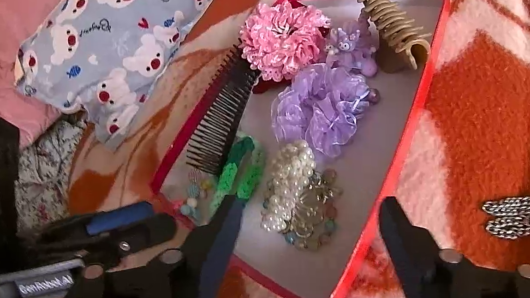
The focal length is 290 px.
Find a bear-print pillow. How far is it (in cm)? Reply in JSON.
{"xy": [99, 53], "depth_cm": 35.3}
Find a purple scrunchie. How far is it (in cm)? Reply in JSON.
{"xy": [318, 109], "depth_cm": 20.1}
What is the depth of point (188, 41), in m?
0.460
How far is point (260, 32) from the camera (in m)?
0.257
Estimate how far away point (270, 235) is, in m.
0.192
